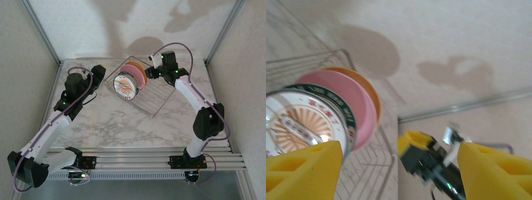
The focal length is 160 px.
[INFO] the dark-rimmed plate near 348,115 sideways distance from gripper (inches; count right as positive): -4.0
[INFO] depth of the dark-rimmed plate near 348,115 (inches): 12.2
